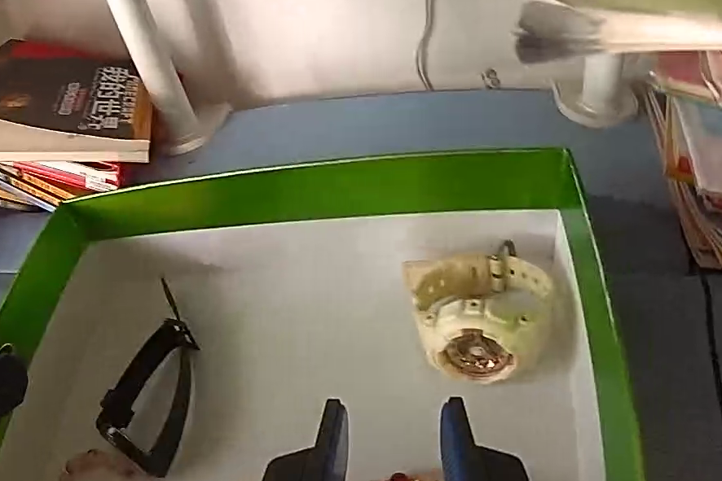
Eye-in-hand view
Set the gripper width for the cream watch at (479, 320): how wide is it?
About 0.063 m.
Calculate the distance from the green box at (324, 181) to the black watch at (153, 401).
Roughly 0.140 m.
Need the farther of the cream watch at (479, 320) and the green box from the camera.
I think the green box.
